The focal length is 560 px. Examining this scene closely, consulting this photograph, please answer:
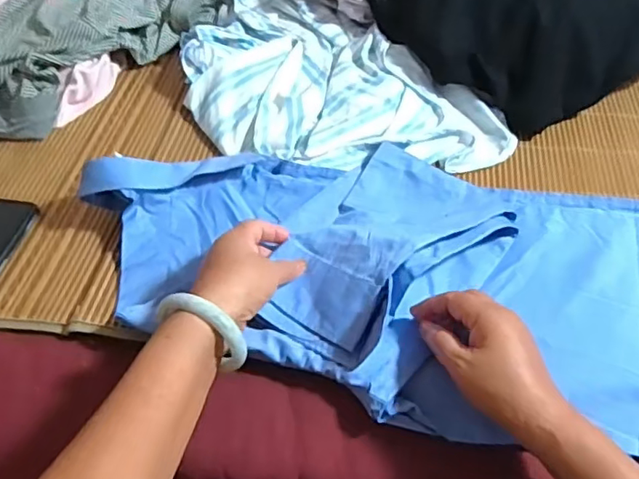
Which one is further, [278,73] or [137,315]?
[278,73]

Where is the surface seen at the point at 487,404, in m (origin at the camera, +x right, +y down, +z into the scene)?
(0.120, 0.117, 0.393)

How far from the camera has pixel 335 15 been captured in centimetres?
78.3

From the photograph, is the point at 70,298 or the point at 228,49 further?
the point at 228,49

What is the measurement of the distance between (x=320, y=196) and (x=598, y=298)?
0.958ft

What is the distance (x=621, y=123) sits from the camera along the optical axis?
670 millimetres

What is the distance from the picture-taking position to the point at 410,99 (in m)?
0.648

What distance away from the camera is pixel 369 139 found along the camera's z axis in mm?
635

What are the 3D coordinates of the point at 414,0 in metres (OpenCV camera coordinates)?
(0.115, -0.289, 0.669)

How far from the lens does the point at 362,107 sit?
2.109ft

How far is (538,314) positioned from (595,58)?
34.2cm

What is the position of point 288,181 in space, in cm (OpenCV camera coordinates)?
(-3.1, -6.2, 60.2)

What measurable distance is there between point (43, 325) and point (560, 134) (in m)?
0.588

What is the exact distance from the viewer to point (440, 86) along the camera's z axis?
2.188ft

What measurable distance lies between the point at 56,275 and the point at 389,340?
12.78 inches

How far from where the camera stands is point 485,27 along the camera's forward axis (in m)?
0.640

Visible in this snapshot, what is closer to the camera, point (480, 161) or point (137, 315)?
point (137, 315)

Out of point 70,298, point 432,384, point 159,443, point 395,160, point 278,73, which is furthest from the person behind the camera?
point 278,73

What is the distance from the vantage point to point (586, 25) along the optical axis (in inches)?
25.24

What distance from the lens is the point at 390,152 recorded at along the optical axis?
0.612 m

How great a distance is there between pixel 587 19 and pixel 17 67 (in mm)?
677

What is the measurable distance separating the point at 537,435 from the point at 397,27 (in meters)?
0.507

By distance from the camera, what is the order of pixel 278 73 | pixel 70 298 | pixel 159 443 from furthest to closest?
pixel 278 73 → pixel 70 298 → pixel 159 443
